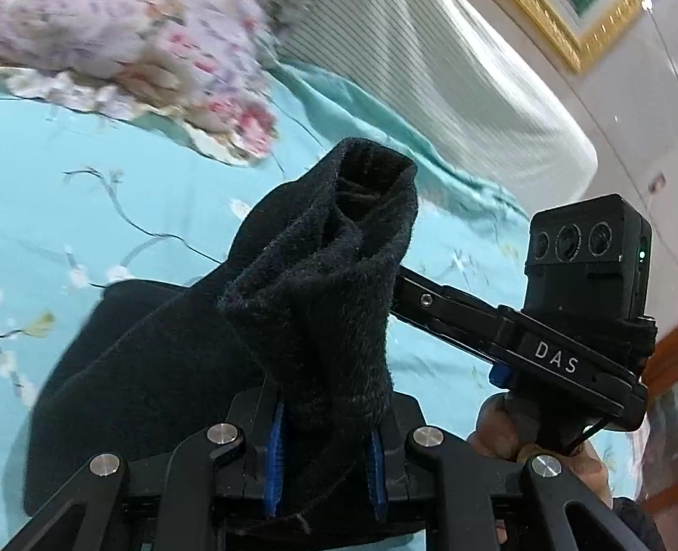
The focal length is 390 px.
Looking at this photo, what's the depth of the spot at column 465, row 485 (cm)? It's roughly 6.5 centimetres from the lens.
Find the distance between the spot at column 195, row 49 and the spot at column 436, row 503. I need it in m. About 0.469 metres.
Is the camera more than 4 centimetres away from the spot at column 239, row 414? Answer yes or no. yes
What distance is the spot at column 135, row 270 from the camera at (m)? 0.279 metres, roughly.
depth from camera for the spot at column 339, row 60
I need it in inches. Its depth is about 21.4 inches.
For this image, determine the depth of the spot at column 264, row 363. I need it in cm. Looks like 9.0 centimetres.
